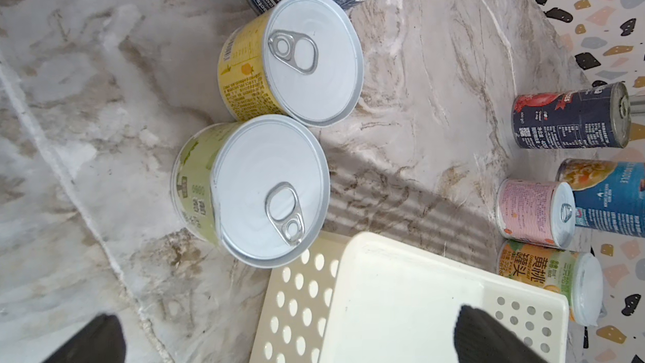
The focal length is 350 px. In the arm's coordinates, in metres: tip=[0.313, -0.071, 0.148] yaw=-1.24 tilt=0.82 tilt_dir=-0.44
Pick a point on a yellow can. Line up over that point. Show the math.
Yellow can: at (290, 65)
Going straight down, the gripper lands at: (151, 241)
Offset right in the image ~ 0.054 m
Offset up in the image ~ 0.093 m
Image right, in the arm's axes = (cos(yaw), sin(yaw)) = (cos(-1.24), sin(-1.24)) = (0.325, -0.946)
Image up, in the arm's axes = (-sin(yaw), cos(yaw)) = (0.946, 0.325)
Move = offset right * image right + offset up * image up = 0.054 * (0.325, -0.946) + 0.093 * (0.946, 0.325) = (0.106, -0.021) m
Target = tip + move = (0.313, -0.071) + (0.106, -0.021) = (0.419, -0.092) m
Distance to move = sqrt(0.106**2 + (-0.021)**2) = 0.108 m
Already lined up (within 0.02 m)? 0.108 >= 0.02, so no
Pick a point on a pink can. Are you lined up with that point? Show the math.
Pink can: at (535, 207)
Going straight down, the gripper lands at: (151, 241)
Offset right in the image ~ 0.423 m
Offset up in the image ~ -0.007 m (as if seen from straight overhead; perspective puts the point's pixel above the landing spot)
Image right, in the arm's axes = (cos(yaw), sin(yaw)) = (cos(-1.24), sin(-1.24)) = (0.325, -0.946)
Image up, in the arm's axes = (-sin(yaw), cos(yaw)) = (0.946, 0.325)
Move = offset right * image right + offset up * image up = 0.423 * (0.325, -0.946) + (-0.007) * (0.946, 0.325) = (0.131, -0.402) m
Target = tip + move = (0.313, -0.071) + (0.131, -0.402) = (0.444, -0.473) m
Distance to move = sqrt(0.131**2 + (-0.402)**2) = 0.423 m
Lined up (within 0.02 m)? 0.423 >= 0.02, so no
